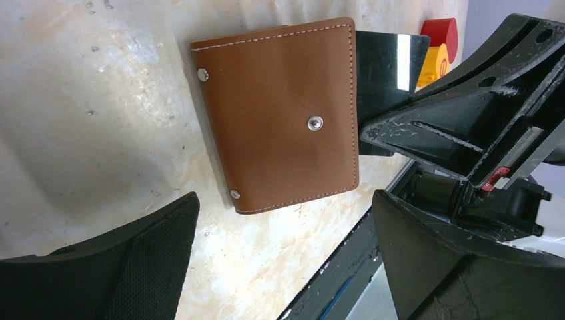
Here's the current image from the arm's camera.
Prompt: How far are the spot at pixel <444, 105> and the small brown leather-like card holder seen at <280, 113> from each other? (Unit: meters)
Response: about 0.110 m

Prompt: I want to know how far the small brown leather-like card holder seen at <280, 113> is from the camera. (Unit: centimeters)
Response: about 15.6 cm

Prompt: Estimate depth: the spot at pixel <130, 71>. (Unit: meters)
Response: about 0.128 m

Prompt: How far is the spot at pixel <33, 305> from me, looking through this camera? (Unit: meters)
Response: about 0.055 m

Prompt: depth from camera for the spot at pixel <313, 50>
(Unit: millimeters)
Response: about 144 mm

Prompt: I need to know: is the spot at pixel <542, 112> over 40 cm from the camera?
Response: no

